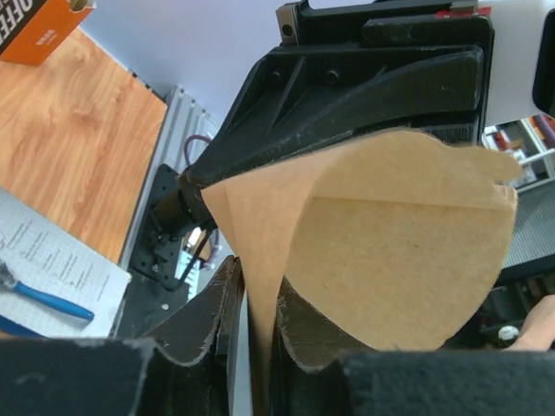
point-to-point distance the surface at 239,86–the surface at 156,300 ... 453 mm
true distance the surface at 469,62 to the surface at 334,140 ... 57 mm
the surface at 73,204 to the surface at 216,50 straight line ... 401 mm
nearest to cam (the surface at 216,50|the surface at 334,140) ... the surface at 334,140
